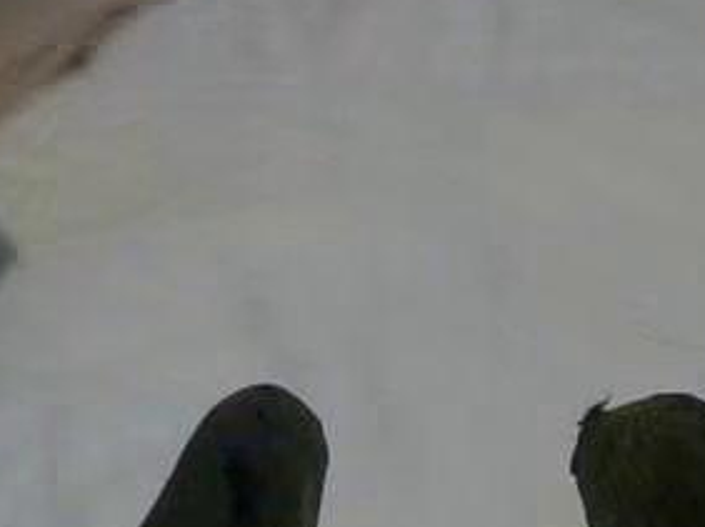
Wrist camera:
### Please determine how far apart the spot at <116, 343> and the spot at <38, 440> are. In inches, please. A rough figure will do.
2 in

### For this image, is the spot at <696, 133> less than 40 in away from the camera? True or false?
True

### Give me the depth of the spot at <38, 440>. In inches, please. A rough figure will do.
13 in

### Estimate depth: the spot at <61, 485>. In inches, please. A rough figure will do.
12 in

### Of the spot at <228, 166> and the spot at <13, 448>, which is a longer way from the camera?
The spot at <228, 166>

